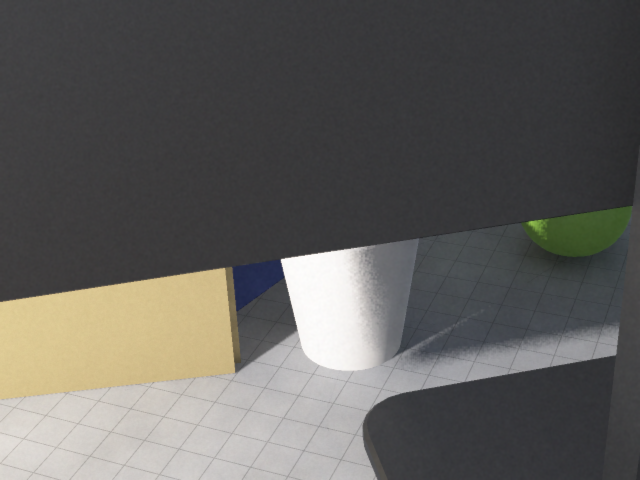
Tell me the distance from the viewpoint to the spot at x=233, y=313. Measure in meters. Answer: 0.549 m.
Camera-to-spot at x=203, y=17 range? Measure in meters. Answer: 0.324 m.
Which has the lower depth value, the spot at x=116, y=311 or the spot at x=64, y=283? Answer: The spot at x=64, y=283.
How far is it from the spot at x=76, y=297 over to the spot at x=116, y=311? Measure in meters. Answer: 0.020 m.
what is distance between the spot at x=203, y=17 and the spot at x=233, y=313
Measure in meters. Answer: 0.247 m.
Range to the spot at x=215, y=136? Measure in meters. Answer: 0.343 m.
Of the spot at x=76, y=297 and the spot at x=119, y=276, is the latter farther from the camera? Answer: No.
